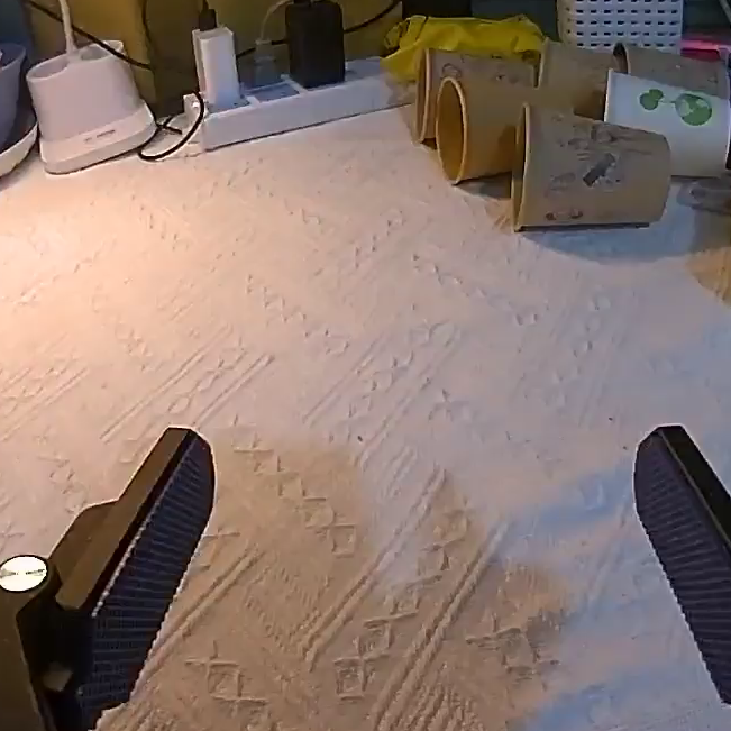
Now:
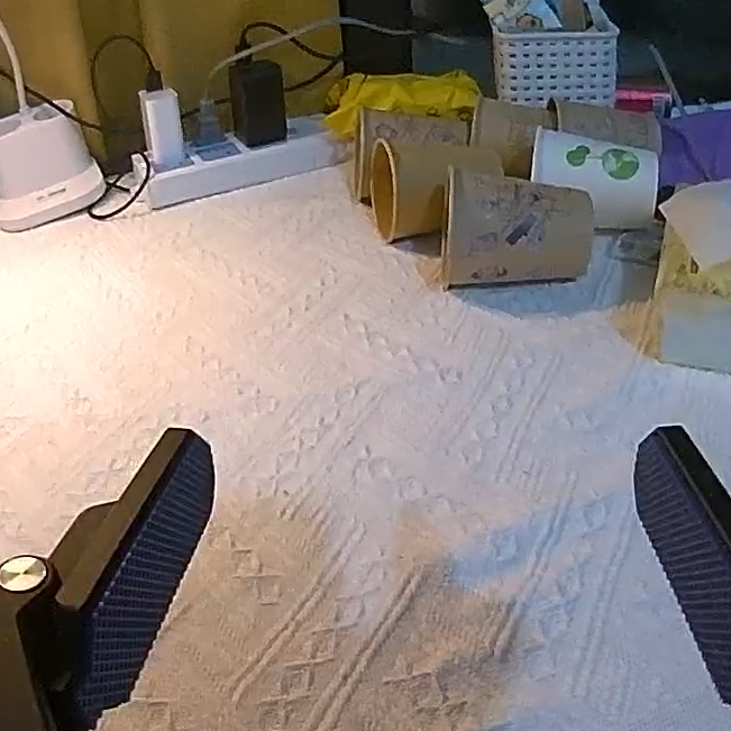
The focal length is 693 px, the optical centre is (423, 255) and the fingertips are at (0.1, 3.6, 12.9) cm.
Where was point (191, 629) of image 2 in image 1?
[260, 584]
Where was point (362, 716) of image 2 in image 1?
[446, 677]
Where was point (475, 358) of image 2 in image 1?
[552, 300]
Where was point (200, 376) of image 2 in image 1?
[263, 317]
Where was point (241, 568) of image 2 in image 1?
[314, 518]
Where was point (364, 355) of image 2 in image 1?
[437, 295]
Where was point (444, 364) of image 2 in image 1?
[520, 305]
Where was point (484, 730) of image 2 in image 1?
[577, 692]
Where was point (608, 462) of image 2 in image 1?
[696, 408]
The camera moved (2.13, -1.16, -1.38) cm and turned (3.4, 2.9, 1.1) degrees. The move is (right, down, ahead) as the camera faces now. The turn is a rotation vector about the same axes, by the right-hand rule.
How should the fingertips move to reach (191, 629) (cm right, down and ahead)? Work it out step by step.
Match in image 1: (260, 584)
Lens distortion: too large to triangulate
Depth ~ 21.9 cm
Right of the camera ~ -8.6 cm
Down from the camera ~ 13.9 cm
From the fingertips = (right, down, depth) - fingertips = (-8.6, 13.9, 21.9) - (0.1, 3.6, 12.9) = (-8.7, 10.3, 9.0) cm
Between the fingers? no
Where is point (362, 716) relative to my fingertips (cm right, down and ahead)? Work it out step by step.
Match in image 1: (446, 677)
Lens distortion: too large to triangulate
Depth ~ 19.2 cm
Right of the camera ~ -2.0 cm
Down from the camera ~ 15.3 cm
From the fingertips = (right, down, depth) - fingertips = (-2.0, 15.3, 19.2) - (0.1, 3.6, 12.9) = (-2.1, 11.7, 6.3) cm
Between the fingers? no
